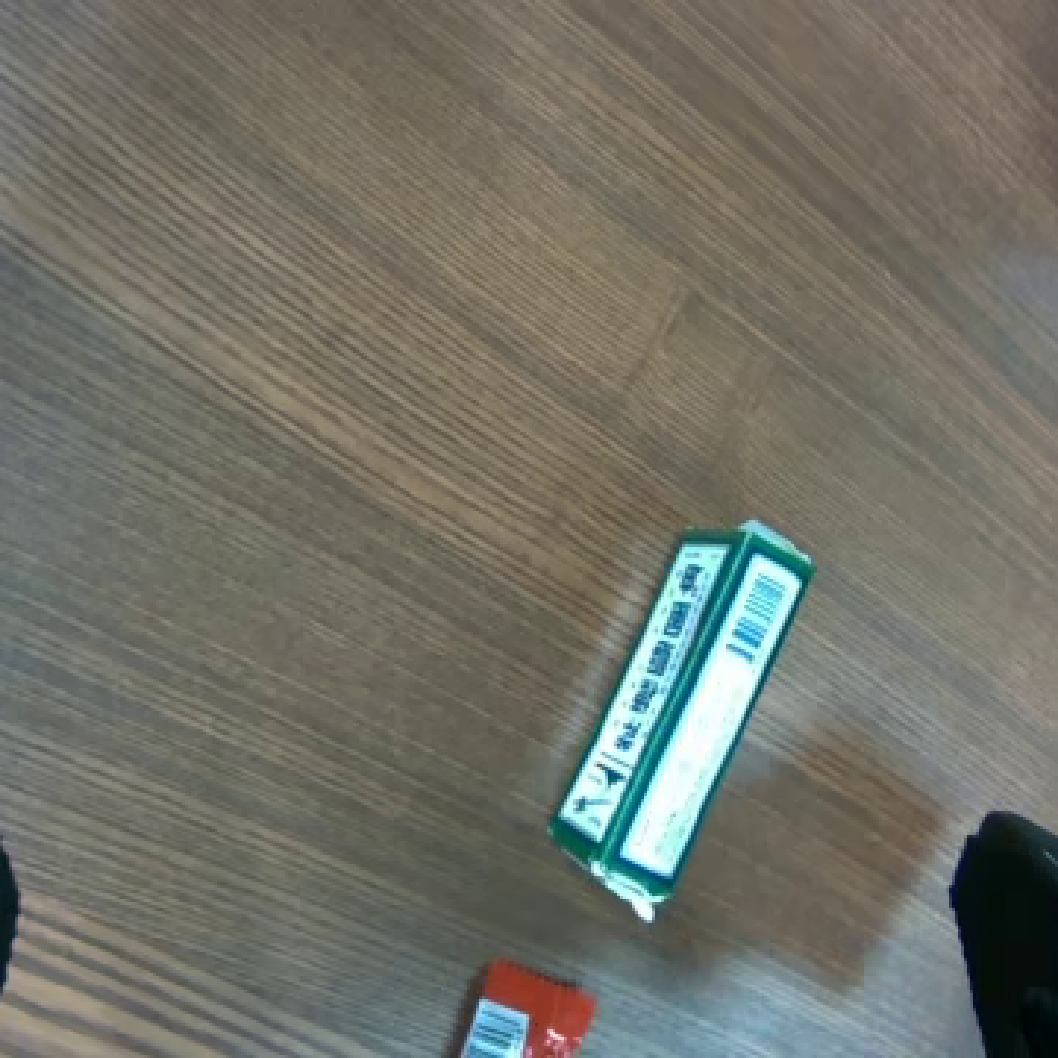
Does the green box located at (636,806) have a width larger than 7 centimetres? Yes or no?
no
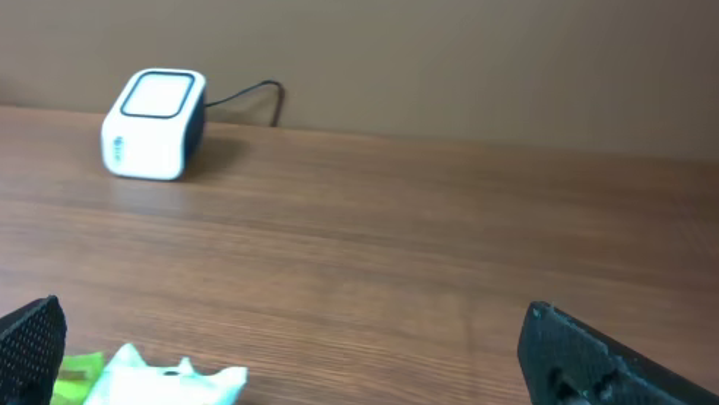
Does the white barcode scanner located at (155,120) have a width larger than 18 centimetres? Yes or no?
no
